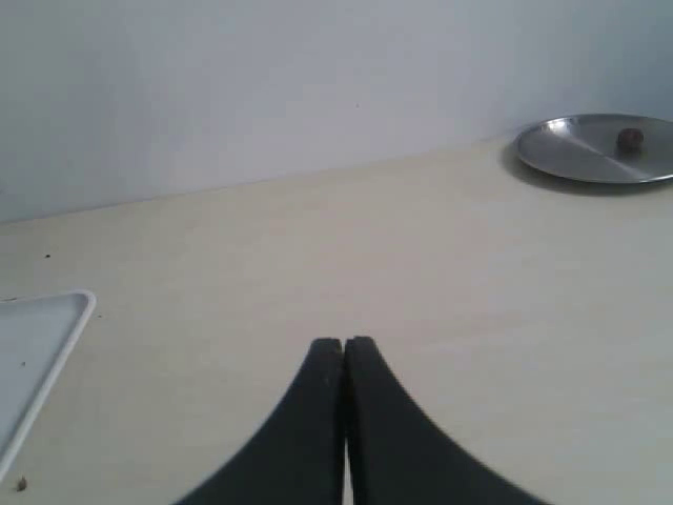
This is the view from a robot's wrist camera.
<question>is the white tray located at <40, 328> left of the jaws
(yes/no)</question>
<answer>Yes</answer>
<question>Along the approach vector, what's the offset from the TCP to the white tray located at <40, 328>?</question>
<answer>Something like 11.7 inches.</answer>
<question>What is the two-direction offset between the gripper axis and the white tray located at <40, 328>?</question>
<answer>You'd move 10.0 inches to the left and 6.4 inches down.</answer>
